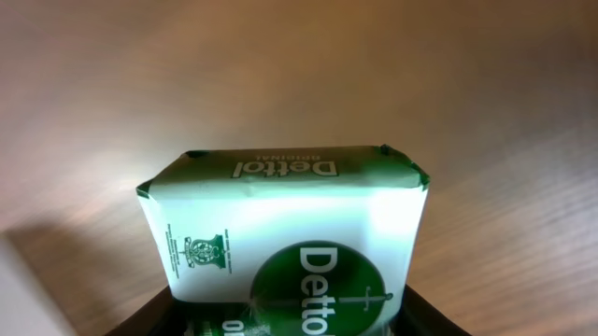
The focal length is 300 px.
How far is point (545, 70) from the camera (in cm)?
18.2
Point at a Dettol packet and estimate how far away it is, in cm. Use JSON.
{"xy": [283, 224], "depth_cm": 5.8}
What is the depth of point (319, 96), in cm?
21.4
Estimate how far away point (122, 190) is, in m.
0.263
